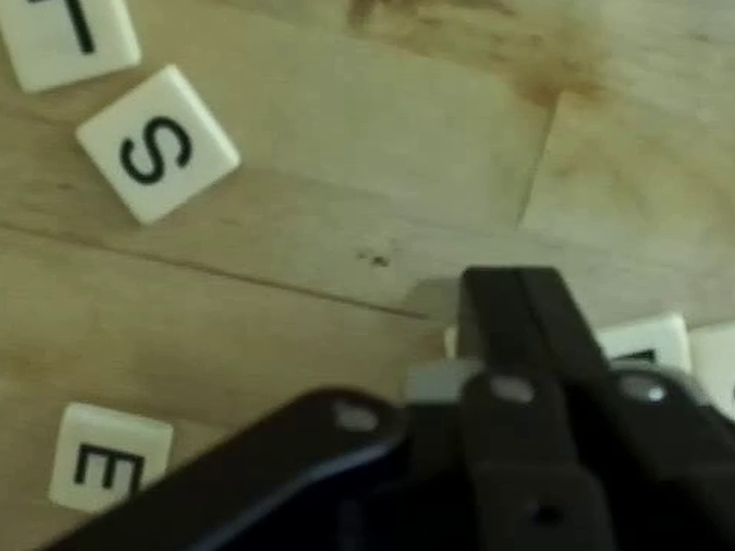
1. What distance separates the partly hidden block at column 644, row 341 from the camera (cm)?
18.3
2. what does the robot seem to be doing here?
picking up or arranging letter tiles
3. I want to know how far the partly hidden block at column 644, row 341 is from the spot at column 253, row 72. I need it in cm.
7.6
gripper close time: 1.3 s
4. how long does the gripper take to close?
The gripper close time is 1.3 s.
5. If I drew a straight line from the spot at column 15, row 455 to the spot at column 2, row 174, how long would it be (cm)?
5.1
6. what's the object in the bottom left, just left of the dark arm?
a white tile with the letter E
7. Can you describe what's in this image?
A black gripper reaches over a worn wooden surface with several white letter tiles scattered on it.
